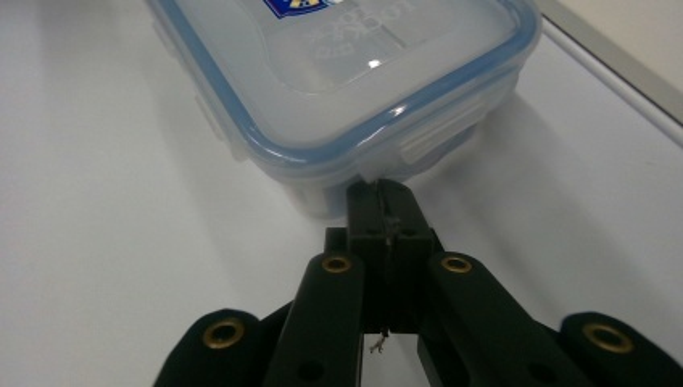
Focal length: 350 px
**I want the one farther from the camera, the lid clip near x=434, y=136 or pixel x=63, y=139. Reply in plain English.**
Probably pixel x=63, y=139.

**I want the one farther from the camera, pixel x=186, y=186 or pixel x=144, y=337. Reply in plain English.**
Probably pixel x=186, y=186.

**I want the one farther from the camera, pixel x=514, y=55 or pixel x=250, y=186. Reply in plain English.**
Probably pixel x=250, y=186.

